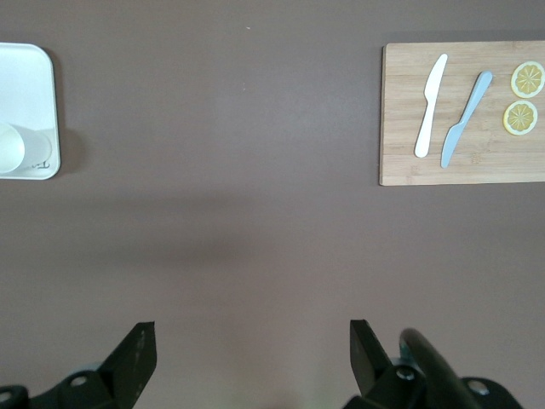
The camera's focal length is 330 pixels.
Length of the straight line joining the tray at x=30, y=94 and the cup at x=11, y=149?
Answer:
10.4cm
Length of the straight line joining the spot at pixel x=484, y=166 and the spot at pixel x=243, y=196?
Answer:
43.9cm
Length of the straight line joining the spot at pixel x=21, y=117 and the spot at pixel x=40, y=353?
Answer:
44.4cm
Length of the straight line joining the spot at pixel x=384, y=308 and the spot at pixel x=65, y=381?
Answer:
62.3cm
What's the distance from my viewpoint to the cup at x=11, y=149?
Answer:
51.2cm
Is the spot at pixel x=482, y=60 or the spot at pixel x=65, y=381 the nearer one?
Answer:
The spot at pixel x=65, y=381
Check: the tray at x=30, y=94 nearer than 40cm to camera?
Answer:
No
Depth estimate for the spot at pixel x=484, y=166, please.
Answer:
59.1cm
